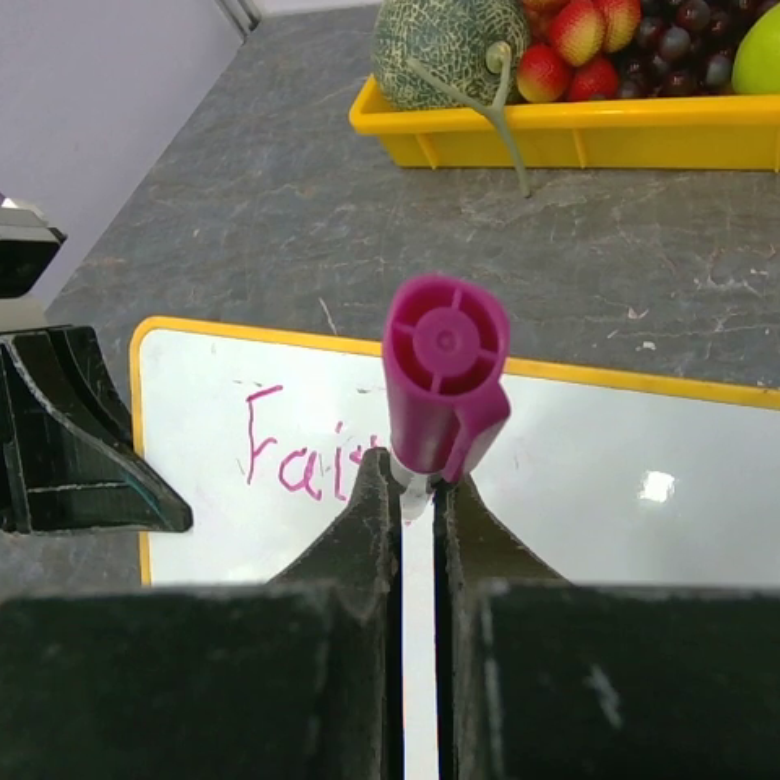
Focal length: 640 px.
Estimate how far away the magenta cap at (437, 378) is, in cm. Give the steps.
Physical span: about 1.2 cm
Endpoints: (385, 378), (499, 378)
Apparent span = 499 - 385 = 114 px
Distance from the camera = focal length * physical span / apparent span = 640 * 1.2 / 114 = 6.7 cm
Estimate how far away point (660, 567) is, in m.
0.213
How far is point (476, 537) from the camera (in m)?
0.099
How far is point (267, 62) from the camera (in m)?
0.730
